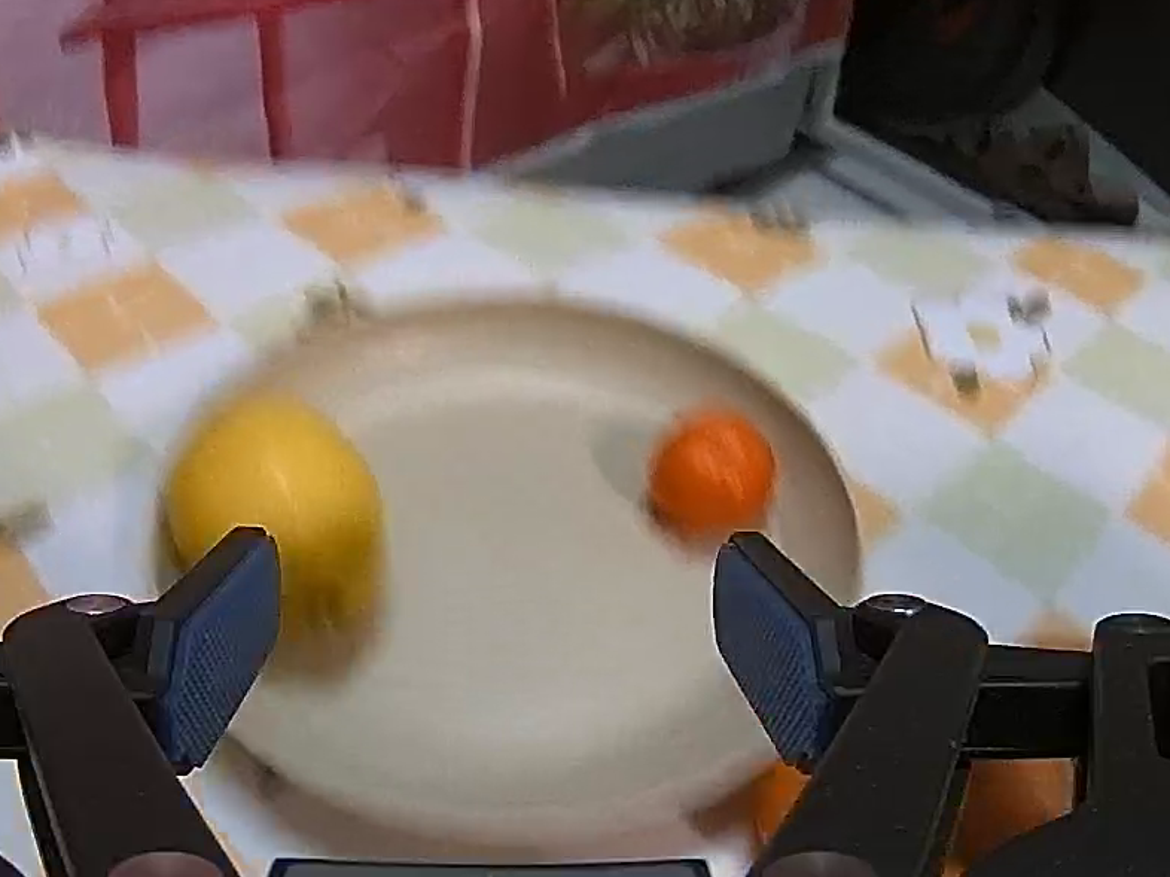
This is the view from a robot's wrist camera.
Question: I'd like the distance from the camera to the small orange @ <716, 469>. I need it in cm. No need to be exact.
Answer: 31cm.

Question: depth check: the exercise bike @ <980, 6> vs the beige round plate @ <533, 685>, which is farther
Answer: The exercise bike.

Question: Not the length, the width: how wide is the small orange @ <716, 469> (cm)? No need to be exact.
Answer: 4cm.

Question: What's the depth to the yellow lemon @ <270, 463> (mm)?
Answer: 279mm.

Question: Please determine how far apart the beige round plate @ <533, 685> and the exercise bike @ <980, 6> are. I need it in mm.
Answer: 1251mm.

